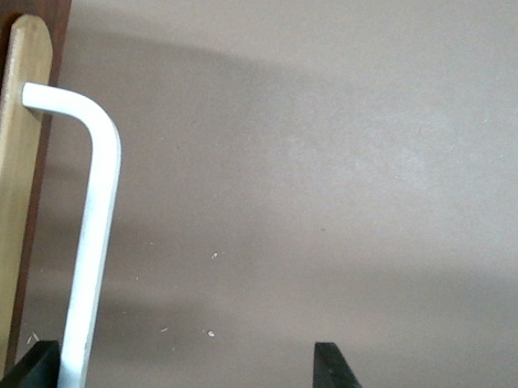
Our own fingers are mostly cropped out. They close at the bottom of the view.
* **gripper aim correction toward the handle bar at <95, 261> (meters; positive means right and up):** (-0.026, 0.050)
